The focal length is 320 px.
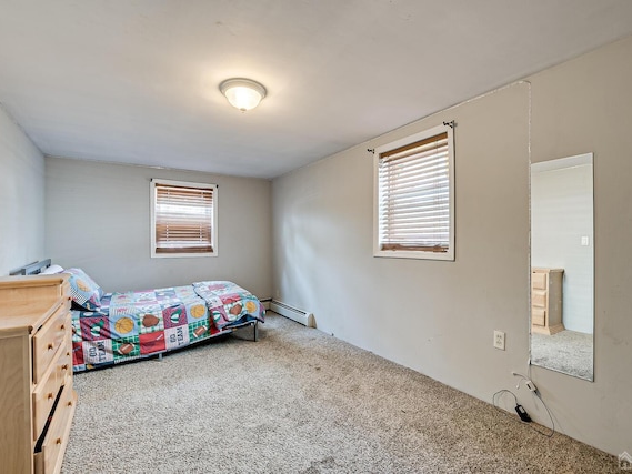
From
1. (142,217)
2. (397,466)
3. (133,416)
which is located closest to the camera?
(397,466)

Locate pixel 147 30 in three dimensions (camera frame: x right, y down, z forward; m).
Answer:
(-0.83, -1.01, 1.58)

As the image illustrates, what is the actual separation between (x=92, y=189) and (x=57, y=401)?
316 centimetres

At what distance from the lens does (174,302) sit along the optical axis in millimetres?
3441

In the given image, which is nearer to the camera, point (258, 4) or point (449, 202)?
point (258, 4)

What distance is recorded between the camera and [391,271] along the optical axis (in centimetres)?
302

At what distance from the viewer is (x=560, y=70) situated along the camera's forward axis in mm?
1836

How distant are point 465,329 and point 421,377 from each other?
0.61m

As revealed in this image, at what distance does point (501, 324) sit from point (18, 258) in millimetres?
4019

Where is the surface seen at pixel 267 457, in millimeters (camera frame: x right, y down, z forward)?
(-261, 1195, 1719)

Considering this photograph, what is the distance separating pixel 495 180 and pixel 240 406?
240 centimetres

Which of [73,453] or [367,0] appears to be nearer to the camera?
[367,0]

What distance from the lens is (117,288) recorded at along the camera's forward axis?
4286mm

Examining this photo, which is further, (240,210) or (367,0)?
(240,210)

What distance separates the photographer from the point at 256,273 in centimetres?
528

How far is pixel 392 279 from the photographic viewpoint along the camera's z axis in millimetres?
3011

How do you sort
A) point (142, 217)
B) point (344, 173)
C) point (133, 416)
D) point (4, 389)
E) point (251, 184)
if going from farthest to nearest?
point (251, 184)
point (142, 217)
point (344, 173)
point (133, 416)
point (4, 389)

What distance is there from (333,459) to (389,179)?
91.8 inches

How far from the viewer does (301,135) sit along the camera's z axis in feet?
10.4

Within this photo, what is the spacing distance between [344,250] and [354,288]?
1.49ft

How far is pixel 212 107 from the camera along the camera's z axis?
8.18ft

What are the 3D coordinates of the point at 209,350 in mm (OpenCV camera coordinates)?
(-1125, 1202, 3395)

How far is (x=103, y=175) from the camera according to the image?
4.21 metres
